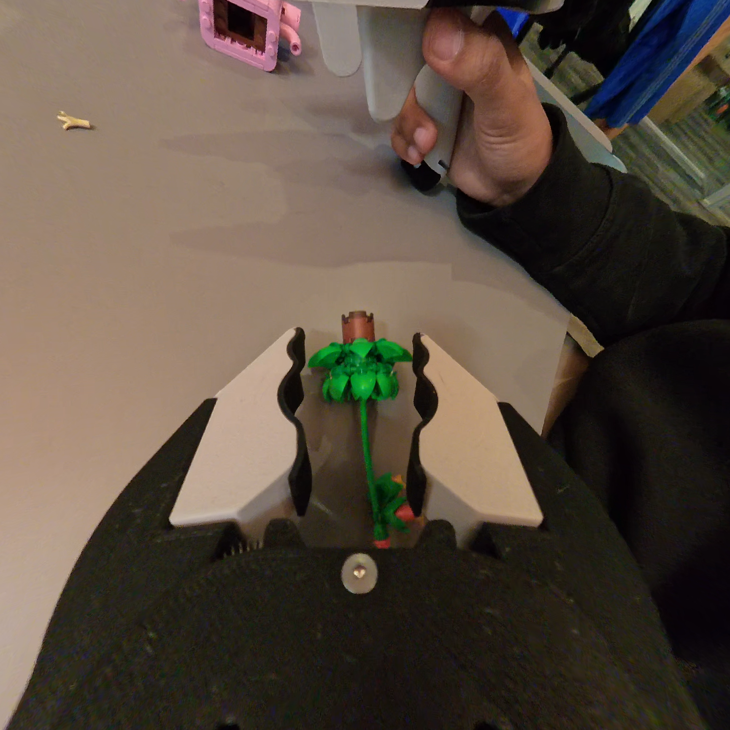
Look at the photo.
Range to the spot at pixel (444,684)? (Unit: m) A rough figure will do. About 0.04 m.
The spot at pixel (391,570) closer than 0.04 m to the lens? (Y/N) N.
